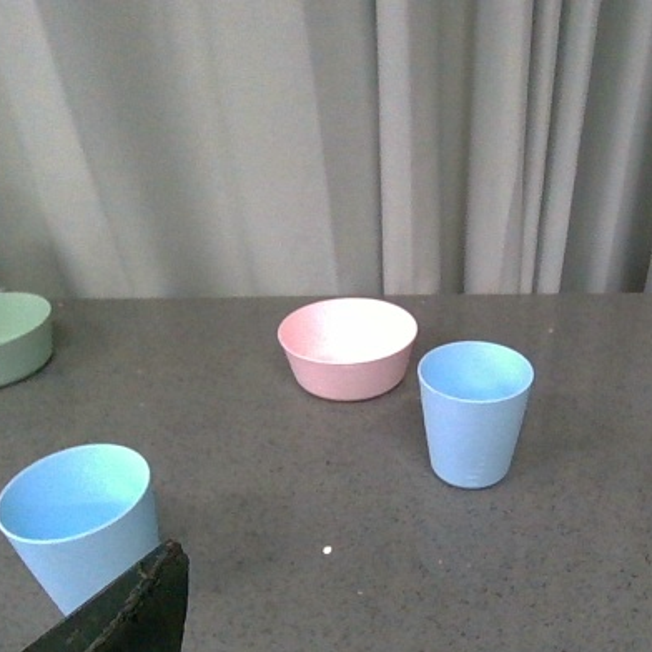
**If a hook dragged the cup horizontally until it reached the nearer side edge of the picture, would it move right or left?**
Right.

**If a printed copy of the photo were rotated by 180 degrees once, where would the cup be, right or left?**
Left.

